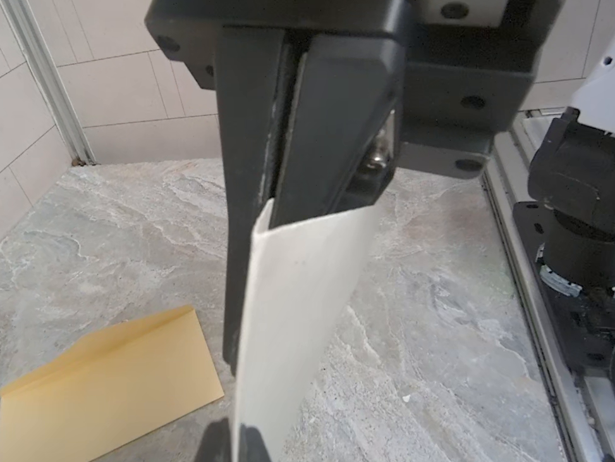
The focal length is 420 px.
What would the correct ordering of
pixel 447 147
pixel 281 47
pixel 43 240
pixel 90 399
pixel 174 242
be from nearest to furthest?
pixel 281 47
pixel 447 147
pixel 90 399
pixel 174 242
pixel 43 240

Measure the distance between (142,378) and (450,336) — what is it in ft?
0.981

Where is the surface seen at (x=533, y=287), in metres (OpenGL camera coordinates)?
(0.205, -0.047, -0.452)

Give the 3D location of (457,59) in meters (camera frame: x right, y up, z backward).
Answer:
(0.036, 0.040, -0.112)

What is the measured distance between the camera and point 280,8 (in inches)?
4.03

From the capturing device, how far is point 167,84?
0.713 m

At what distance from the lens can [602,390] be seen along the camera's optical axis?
1.254ft

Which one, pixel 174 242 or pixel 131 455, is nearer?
pixel 131 455

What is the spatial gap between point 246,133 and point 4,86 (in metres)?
0.761

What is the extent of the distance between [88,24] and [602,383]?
0.793 metres

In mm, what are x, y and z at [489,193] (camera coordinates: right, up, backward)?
(215, 45, -570)

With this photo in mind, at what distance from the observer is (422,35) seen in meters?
0.113

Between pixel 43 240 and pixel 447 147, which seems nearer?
pixel 447 147

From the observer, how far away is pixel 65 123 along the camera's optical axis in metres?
0.757

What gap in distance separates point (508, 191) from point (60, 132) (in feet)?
2.523

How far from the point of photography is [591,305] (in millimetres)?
425

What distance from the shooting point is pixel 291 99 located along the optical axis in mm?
109

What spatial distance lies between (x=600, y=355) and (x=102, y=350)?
45.4cm

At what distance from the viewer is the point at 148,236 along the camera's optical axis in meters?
0.580

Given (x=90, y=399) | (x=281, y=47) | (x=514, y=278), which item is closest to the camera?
(x=281, y=47)

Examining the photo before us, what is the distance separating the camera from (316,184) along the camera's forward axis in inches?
3.94

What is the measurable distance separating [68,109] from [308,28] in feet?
2.703

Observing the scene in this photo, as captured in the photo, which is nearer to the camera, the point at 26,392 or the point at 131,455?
the point at 131,455
